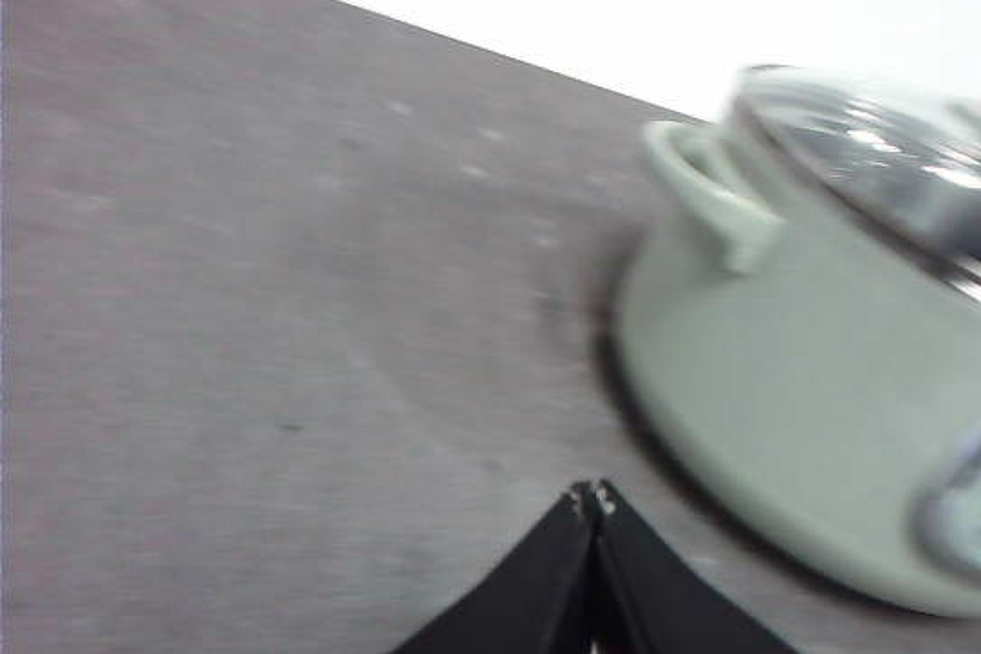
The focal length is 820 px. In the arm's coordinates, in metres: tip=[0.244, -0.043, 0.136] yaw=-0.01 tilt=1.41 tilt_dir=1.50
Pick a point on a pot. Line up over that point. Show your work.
Pot: pixel (813, 412)
Where the gripper would land: below the image
Gap right in the image ≈ 0.099 m
Gap up in the image ≈ 0.133 m
Image right, in the arm's axes = (cos(yaw), sin(yaw)) = (cos(-0.01), sin(-0.01)) = (1.000, -0.010)
Image up, in the arm's axes = (-sin(yaw), cos(yaw)) = (0.010, 1.000)
Move = gap right × image right + gap up × image up = 0.099 × (1.000, -0.010) + 0.133 × (0.010, 1.000) = (0.100, 0.132) m
New position = tip + move = (0.244, -0.043) + (0.100, 0.132) = (0.344, 0.089) m
Distance to move = √(0.100² + 0.132²) = 0.166 m
Lined up before moving (within 0.02 m)? 0.166 ≥ 0.02, so no
